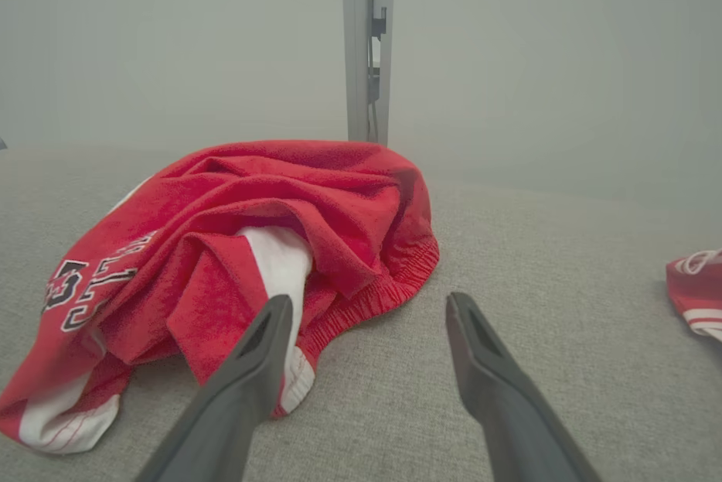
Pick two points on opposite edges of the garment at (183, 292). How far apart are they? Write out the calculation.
True size ≈ 20.4 cm
Opposite edges: (41, 318), (437, 247)
Apparent size = sqrt((437 - 41)^2 + (318 - 247)^2) = 402 px
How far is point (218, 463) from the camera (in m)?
0.062
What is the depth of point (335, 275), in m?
0.183
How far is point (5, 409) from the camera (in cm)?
14.3
